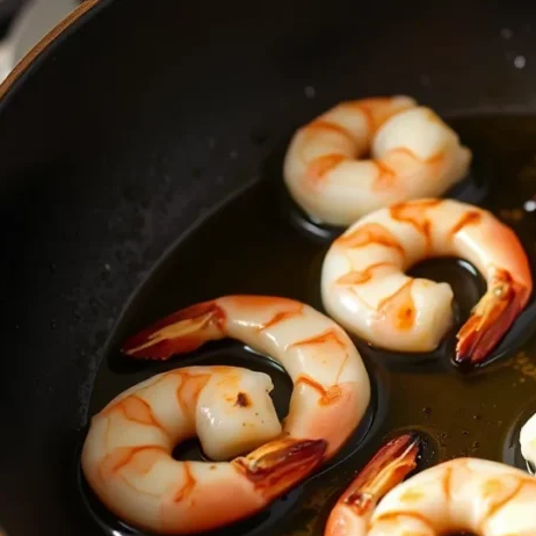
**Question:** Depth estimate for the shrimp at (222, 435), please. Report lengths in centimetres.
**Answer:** It's about 42.4cm away.

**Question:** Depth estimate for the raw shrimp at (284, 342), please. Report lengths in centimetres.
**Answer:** Somewhere near 44.1cm.

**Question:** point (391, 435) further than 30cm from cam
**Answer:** Yes

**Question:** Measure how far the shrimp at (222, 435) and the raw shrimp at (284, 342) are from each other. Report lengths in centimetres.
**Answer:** Approximately 3.1cm.

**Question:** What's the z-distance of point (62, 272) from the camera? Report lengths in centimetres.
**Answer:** Approximately 45.4cm.

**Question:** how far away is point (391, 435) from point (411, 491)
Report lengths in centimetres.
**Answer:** 3.3cm

